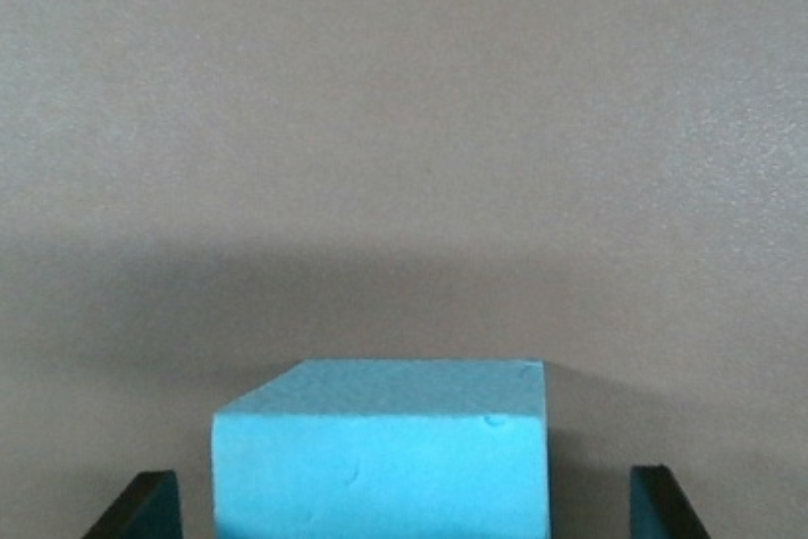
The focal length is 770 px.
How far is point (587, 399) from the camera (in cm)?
18.2
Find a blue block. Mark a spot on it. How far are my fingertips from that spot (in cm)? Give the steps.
Where the fingertips would meet: pixel (407, 480), depth ≈ 16.4 cm
Blue block: pixel (384, 484), depth ≈ 13.1 cm
Ahead = object depth - fingertip depth = 13.1 - 16.4 = -3.3 cm
Right of the fingertips ≈ -0.2 cm
Down from the fingertips ≈ -1.1 cm
Straight-line distance = √(ahead² + right² + down²) = √((-3.3)² + (-0.2)² + (-1.1)²) = 3.5 cm
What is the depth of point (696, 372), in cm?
17.9
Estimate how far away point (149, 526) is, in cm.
13.3
